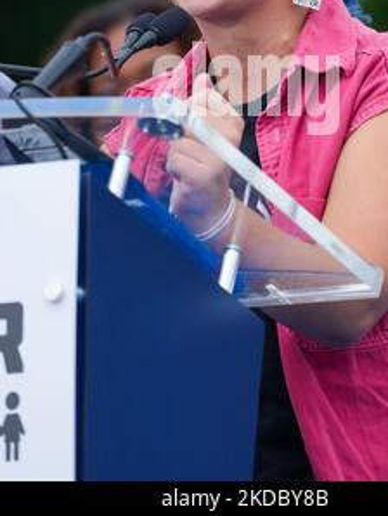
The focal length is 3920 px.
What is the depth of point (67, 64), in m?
5.49
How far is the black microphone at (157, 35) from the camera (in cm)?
616.0
